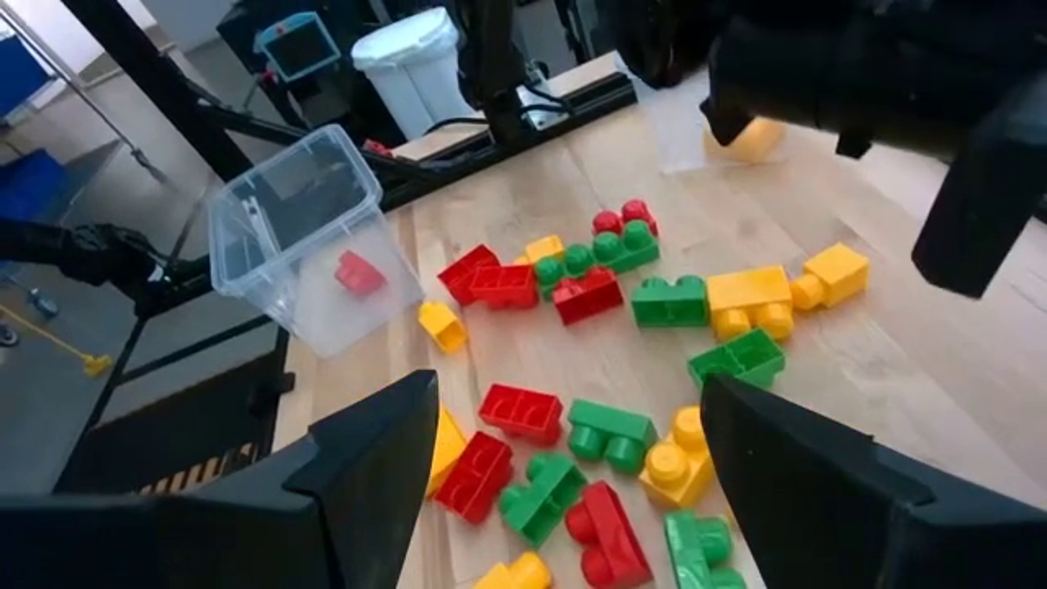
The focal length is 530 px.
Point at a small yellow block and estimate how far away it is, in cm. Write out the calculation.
Position in the image: (437, 319)
Opposite edges: (425, 303), (460, 348)
Size in the image = sqrt((460 - 425)**2 + (348 - 303)**2) = 57 px
True size ~ 6.2 cm
Distance from the camera = focal length * true size / size in the image = 530 * 6.2 / 57 = 57.6 cm
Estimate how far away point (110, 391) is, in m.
2.337
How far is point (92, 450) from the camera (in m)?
2.100
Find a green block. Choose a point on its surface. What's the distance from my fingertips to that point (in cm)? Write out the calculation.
Where the fingertips would meet: pixel (577, 387), depth ~ 10.9 cm
Green block: pixel (532, 506), depth ~ 37.6 cm
Forward = object depth - fingertip depth = 37.6 - 10.9 = 26.7 cm
Right of the fingertips ~ -0.6 cm
Down from the fingertips ~ 13.0 cm
Distance = sqrt(forward**2 + right**2 + down**2) = sqrt(26.7**2 + (-0.6)**2 + 13.0**2) = 29.7 cm
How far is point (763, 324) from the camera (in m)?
0.423
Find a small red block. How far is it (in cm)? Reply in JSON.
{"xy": [612, 537], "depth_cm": 34.6}
